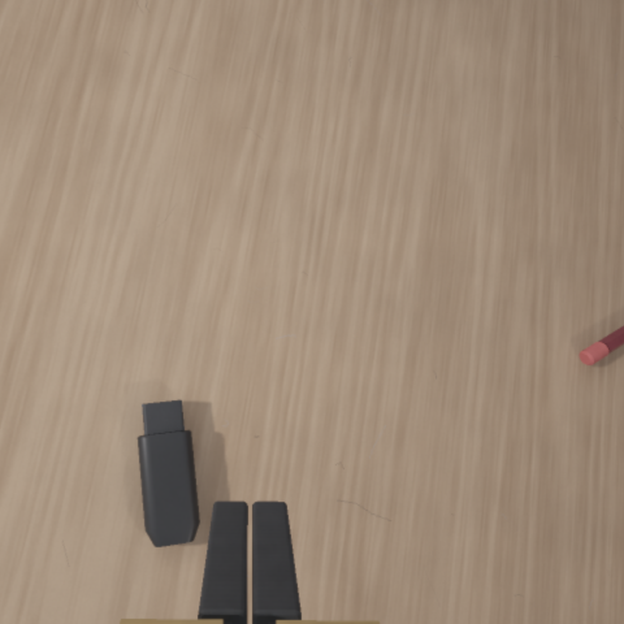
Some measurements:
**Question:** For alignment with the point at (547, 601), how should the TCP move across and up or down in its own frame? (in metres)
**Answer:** right: 0.126 meters, down: 0.096 meters

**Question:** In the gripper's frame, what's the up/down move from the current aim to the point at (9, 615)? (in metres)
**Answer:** down: 0.073 meters

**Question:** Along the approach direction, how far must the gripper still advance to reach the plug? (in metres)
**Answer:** 0.099 meters

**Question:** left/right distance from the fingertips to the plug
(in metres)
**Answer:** left: 0.030 meters

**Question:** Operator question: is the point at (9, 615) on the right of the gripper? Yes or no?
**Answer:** no

